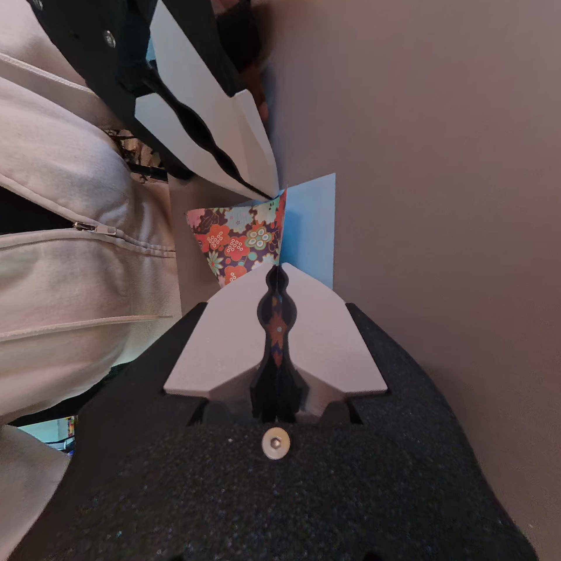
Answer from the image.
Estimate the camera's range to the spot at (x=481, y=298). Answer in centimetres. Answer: 8.5 cm.
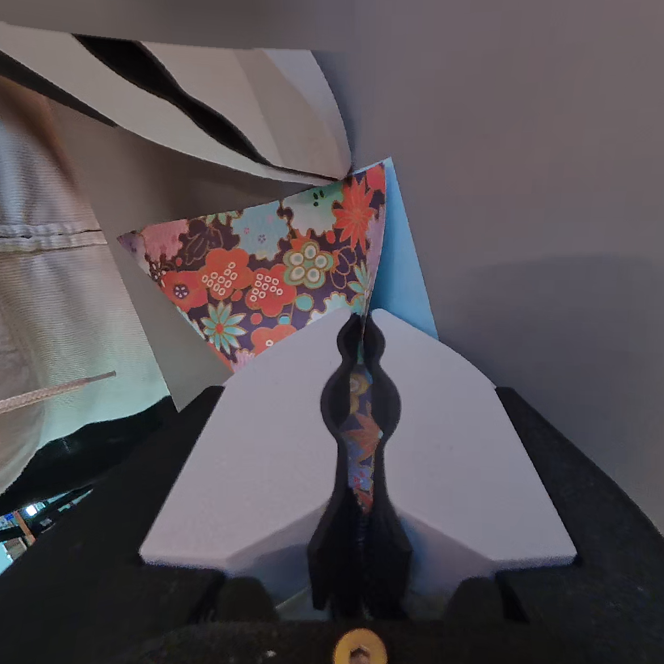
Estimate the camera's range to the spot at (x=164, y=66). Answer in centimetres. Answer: 9.9 cm.
